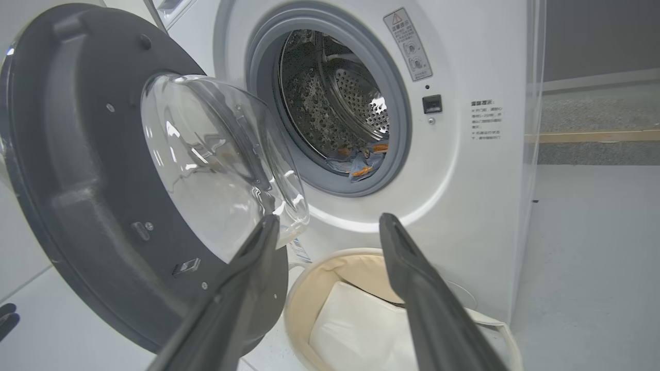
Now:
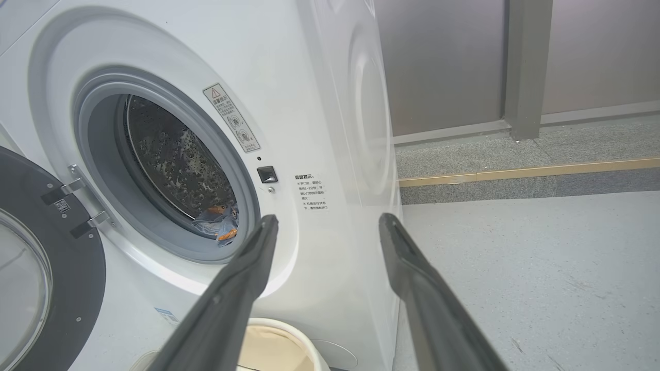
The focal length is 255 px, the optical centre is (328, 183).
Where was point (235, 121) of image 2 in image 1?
[411, 48]
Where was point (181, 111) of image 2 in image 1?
[356, 41]
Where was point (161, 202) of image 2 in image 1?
[303, 138]
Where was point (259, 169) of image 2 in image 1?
[424, 98]
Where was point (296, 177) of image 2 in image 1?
[472, 103]
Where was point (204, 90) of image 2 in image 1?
[385, 17]
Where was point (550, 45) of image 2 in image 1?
out of view
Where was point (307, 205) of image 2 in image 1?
[476, 134]
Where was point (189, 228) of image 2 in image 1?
[322, 165]
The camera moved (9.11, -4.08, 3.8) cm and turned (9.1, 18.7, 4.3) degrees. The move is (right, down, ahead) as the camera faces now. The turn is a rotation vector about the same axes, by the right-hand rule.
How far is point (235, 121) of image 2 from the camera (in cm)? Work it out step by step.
In image 1: (411, 48)
Lens distortion: small
Without the rotation = (411, 48) rotated by (-9.1, -18.7, -4.3) degrees = (315, 99)
Disparity in x = 315 − 235 = 80 px
Pixels from centre = 315 − 328 = -13 px
Depth = (focal length × move right − pixels from centre × move ahead) ÷ disparity = (255 × 9.11 − (-13) × 3.8) ÷ 80 = (2323.05 − (-49.4)) ÷ 80 = 2372.45 ÷ 80 = 29.7 cm
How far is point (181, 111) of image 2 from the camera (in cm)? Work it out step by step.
In image 1: (356, 41)
Lens distortion: small
Without the rotation = (356, 41) rotated by (-9.1, -18.7, -4.3) degrees = (264, 89)
Disparity in x = 264 − 181 = 83 px
Pixels from centre = 264 − 328 = -64 px
Depth = (focal length × move right − pixels from centre × move ahead) ÷ disparity = (255 × 9.11 − (-64) × 3.8) ÷ 83 = (2323.05 − (-243.2)) ÷ 83 = 2566.25 ÷ 83 = 30.9 cm
